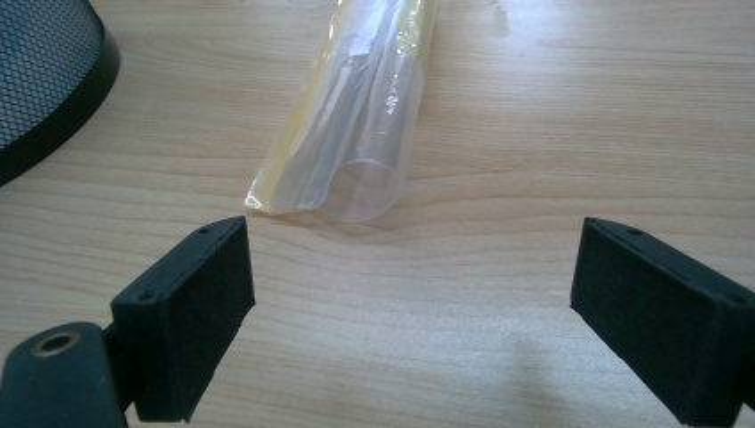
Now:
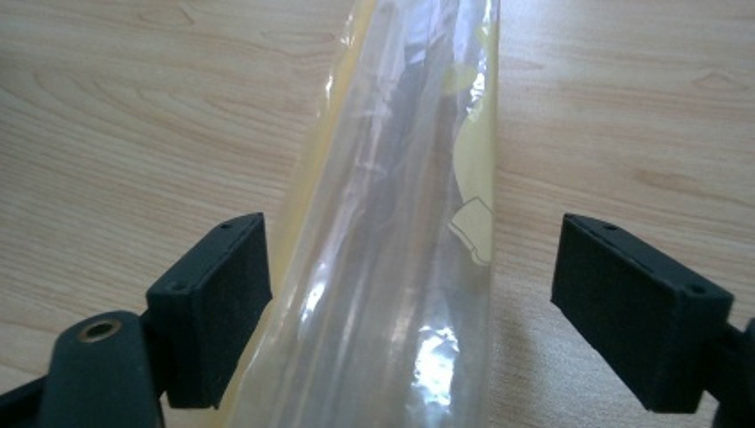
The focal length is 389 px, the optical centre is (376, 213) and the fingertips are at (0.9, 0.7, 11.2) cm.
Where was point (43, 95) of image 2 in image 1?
[153, 51]
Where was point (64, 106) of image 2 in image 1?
[166, 54]
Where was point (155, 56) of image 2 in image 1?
[220, 22]
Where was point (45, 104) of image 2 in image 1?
[154, 56]
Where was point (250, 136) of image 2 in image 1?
[284, 54]
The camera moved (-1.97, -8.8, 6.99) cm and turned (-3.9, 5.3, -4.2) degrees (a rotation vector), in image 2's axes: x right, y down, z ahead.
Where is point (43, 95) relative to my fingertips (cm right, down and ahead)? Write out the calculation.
Match in image 1: (153, 51)
Lens distortion: small
Without the rotation = (153, 51) rotated by (3.9, -5.3, 4.2) degrees = (109, -11)
Shift in y = -11 − 95 = -106 px
Pixels from centre = -11 − 213 = -224 px
Depth = (focal length × move down − pixels from centre × move ahead) / shift = (389 × (-8.8) − (-224) × 6.99) / (-106) = (-3423.2 − (-1565.76)) / (-106) = -1857.44 / (-106) = 17.5 cm
Right of the camera ≈ -15.2 cm
Down from the camera ≈ -5.4 cm
Offset = (right, down, depth) − fingertips = (-15.2, -5.4, 17.5) − (0.9, 0.7, 11.2) = (-16.1, -6.1, 6.3) cm
Between the fingers? no
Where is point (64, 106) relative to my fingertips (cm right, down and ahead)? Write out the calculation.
Match in image 1: (166, 54)
Lens distortion: small
Without the rotation = (166, 54) rotated by (3.9, -5.3, 4.2) degrees = (123, -6)
Shift in y = -6 − 106 = -112 px
Pixels from centre = -6 − 213 = -219 px
Depth = (focal length × move down − pixels from centre × move ahead) / shift = (389 × (-8.8) − (-219) × 6.99) / (-112) = (-3423.2 − (-1530.81)) / (-112) = -1892.39 / (-112) = 16.9 cm
Right of the camera ≈ -13.7 cm
Down from the camera ≈ -4.7 cm
Offset = (right, down, depth) − fingertips = (-13.7, -4.7, 16.9) − (0.9, 0.7, 11.2) = (-14.6, -5.4, 5.7) cm
Between the fingers? no
